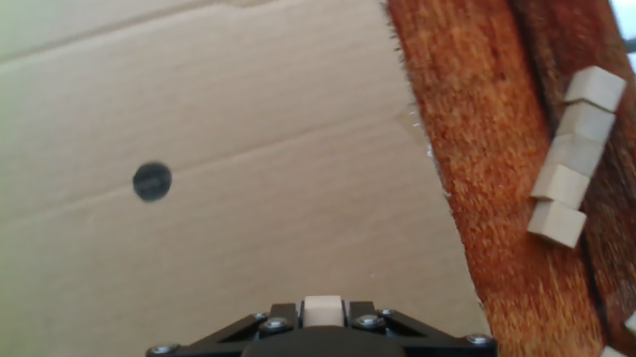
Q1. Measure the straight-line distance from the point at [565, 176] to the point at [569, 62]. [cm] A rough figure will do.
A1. My estimate is 7 centimetres.

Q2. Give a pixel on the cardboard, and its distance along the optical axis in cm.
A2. [231, 149], 27 centimetres

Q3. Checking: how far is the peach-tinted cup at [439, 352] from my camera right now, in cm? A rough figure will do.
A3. I can't spot any peach-tinted cup.

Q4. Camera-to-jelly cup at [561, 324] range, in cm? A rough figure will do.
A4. I don't see the jelly cup anywhere in the frame.

